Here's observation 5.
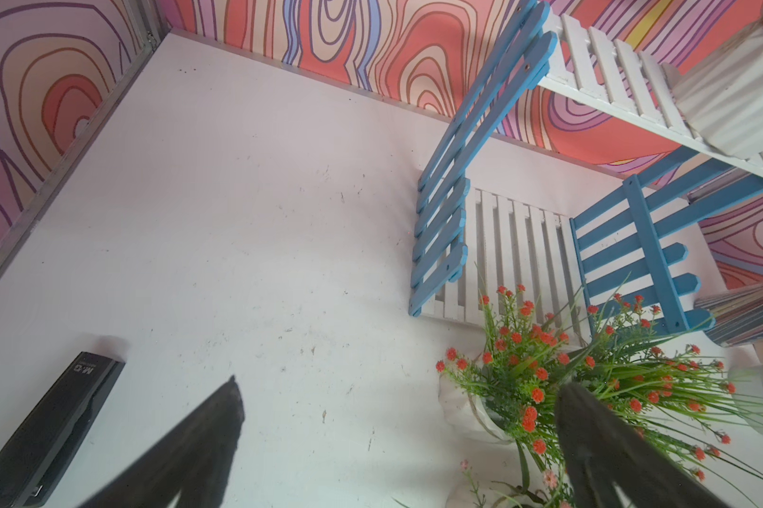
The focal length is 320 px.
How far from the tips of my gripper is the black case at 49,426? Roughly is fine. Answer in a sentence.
Right now, the black case at 49,426 is 0.33 m from the gripper tips.
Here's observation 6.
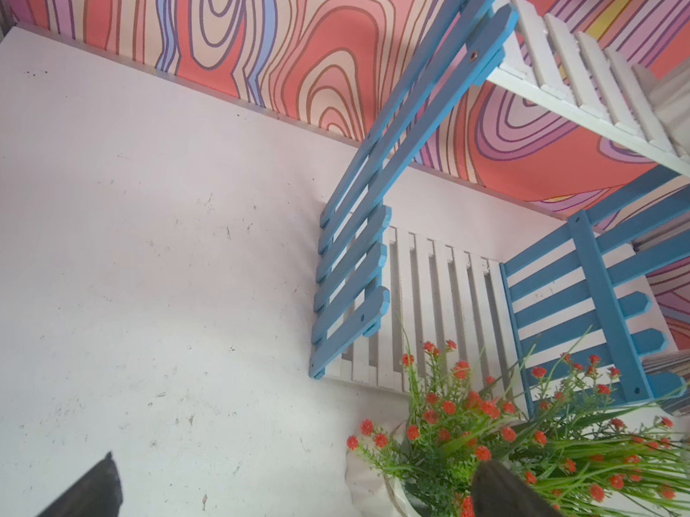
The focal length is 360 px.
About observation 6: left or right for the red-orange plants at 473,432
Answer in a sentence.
Compared with the jaws, the red-orange plants at 473,432 is off to the right.
